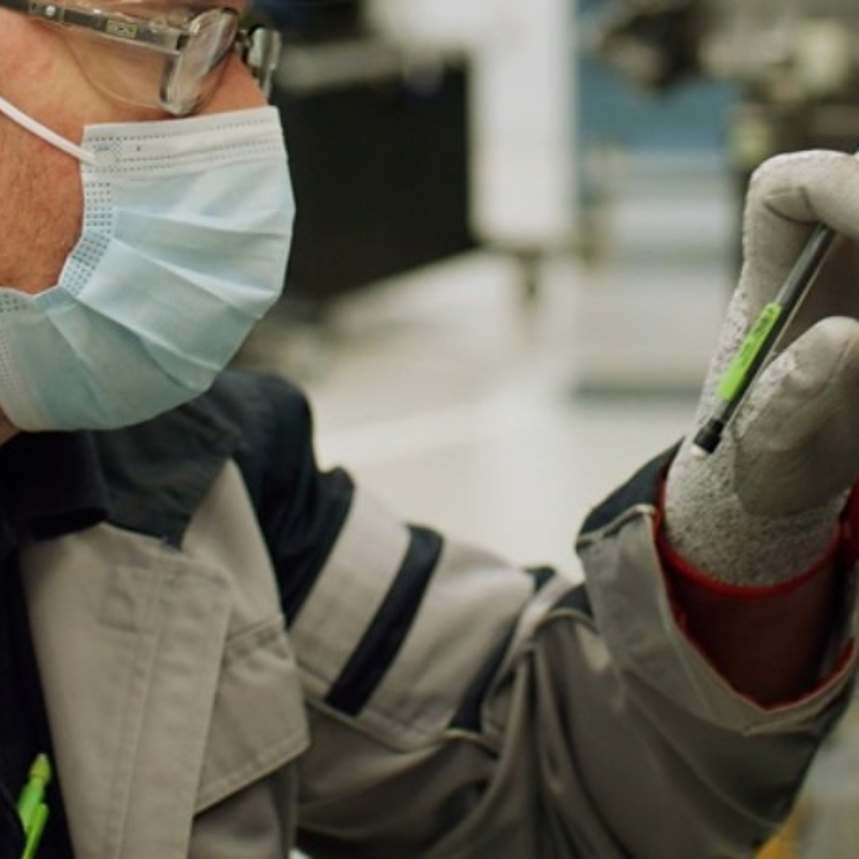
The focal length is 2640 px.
[request] What's the z-distance of the gray work glove from the camera, in centimetres?
[reply] 77.9
[request] Please compute the straight-line distance between the light blue face mask located at x=136, y=268 and the gray work glove located at x=841, y=328. (Unit: centimetres)
[reply] 26.0
[request] Let me know the depth of the light blue face mask. (Unit: centimetres)
[reply] 90.6
[request] So how far away from us is the spot at x=42, y=624 in this picture, in centimetres?
[reply] 90.8
[request] How far back from the lens is the safety glasses, in centimetres?
[reply] 89.4
[request] Along the viewing direction, how far away is the spot at x=622, y=584, in centimetres?
[reply] 89.0
[request] Please report the distance between the lens and the spot at x=95, y=113. (Unit: centimetres)
[reply] 89.8
